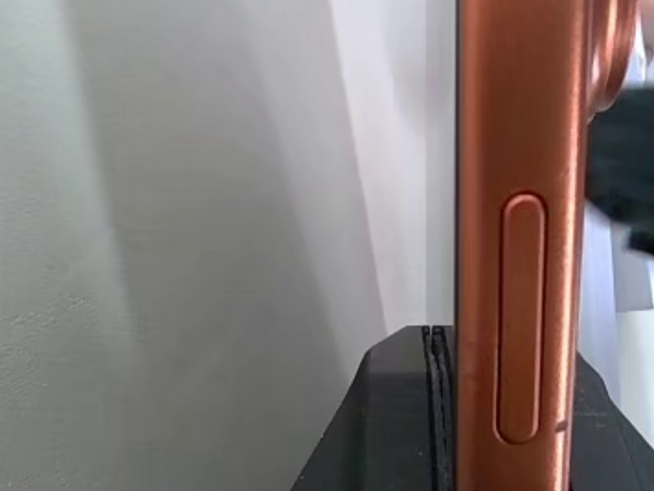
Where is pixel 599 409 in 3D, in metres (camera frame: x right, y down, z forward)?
(0.028, 0.017, 0.072)

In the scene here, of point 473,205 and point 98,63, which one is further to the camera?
point 98,63

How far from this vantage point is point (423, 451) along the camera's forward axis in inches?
2.66

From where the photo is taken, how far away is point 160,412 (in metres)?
0.095

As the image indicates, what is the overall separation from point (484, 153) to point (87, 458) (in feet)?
0.199

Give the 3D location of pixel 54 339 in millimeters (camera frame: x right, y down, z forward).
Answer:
(-32, 11, 88)

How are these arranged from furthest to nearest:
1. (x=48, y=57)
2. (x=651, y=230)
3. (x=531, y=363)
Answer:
(x=651, y=230), (x=48, y=57), (x=531, y=363)

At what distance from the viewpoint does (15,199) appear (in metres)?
0.088

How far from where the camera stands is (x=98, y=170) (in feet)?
0.322

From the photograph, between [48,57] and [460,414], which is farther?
[48,57]

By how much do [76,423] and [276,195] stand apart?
55 mm

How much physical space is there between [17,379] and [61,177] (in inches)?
1.01

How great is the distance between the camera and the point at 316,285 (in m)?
0.133

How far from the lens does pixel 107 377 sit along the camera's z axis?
9.2 centimetres

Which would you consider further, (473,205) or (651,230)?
(651,230)

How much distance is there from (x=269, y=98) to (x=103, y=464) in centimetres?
7.2

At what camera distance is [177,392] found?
98 millimetres

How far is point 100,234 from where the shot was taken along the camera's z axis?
0.316ft

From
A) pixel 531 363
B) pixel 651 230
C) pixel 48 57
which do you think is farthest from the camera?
pixel 651 230

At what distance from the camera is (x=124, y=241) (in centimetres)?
9.9

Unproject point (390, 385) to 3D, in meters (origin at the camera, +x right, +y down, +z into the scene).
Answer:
(0.007, 0.015, 0.075)
